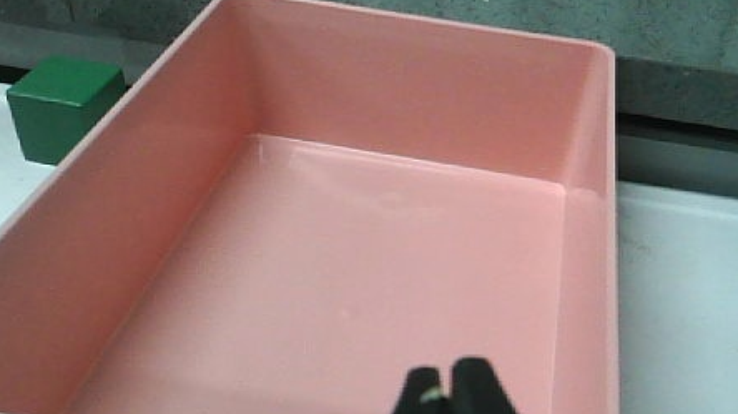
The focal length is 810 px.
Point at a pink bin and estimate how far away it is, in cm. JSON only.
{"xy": [336, 197], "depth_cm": 50.8}
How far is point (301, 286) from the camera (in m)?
0.443
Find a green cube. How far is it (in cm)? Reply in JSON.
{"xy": [59, 100], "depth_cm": 49.2}
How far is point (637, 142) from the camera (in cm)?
53.8
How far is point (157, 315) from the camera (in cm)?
41.7
